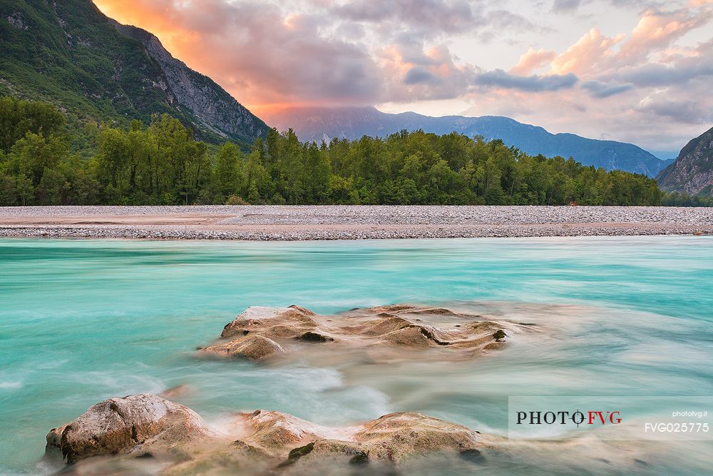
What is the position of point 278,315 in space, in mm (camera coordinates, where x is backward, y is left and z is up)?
(-7945, 1193, -1187)

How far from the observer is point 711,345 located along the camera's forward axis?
7.92 metres

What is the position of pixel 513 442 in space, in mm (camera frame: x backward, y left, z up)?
(-4066, -1224, -1600)

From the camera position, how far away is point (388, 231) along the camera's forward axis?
30.6m

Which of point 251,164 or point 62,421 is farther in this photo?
point 251,164

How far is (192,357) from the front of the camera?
6926mm

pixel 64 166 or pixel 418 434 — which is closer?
pixel 418 434

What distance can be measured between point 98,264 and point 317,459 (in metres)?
18.4

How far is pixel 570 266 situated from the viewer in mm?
18688

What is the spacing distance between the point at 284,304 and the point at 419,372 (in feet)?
22.5

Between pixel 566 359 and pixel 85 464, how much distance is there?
5.66 metres

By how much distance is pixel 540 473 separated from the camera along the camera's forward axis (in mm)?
3623

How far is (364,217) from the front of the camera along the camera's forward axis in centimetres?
3875

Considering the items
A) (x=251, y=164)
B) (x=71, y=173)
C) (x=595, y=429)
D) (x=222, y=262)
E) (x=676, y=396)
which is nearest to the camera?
(x=595, y=429)

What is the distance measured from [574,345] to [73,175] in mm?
71049

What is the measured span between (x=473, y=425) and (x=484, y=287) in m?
9.67

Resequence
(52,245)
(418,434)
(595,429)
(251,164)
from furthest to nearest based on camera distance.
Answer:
1. (251,164)
2. (52,245)
3. (595,429)
4. (418,434)

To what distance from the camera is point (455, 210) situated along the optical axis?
168 feet

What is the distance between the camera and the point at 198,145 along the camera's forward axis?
7706 cm

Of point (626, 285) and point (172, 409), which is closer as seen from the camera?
point (172, 409)

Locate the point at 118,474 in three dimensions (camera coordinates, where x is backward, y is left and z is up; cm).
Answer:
(-335, 153, -153)

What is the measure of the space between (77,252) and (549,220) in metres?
32.0

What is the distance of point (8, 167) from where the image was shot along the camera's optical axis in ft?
212
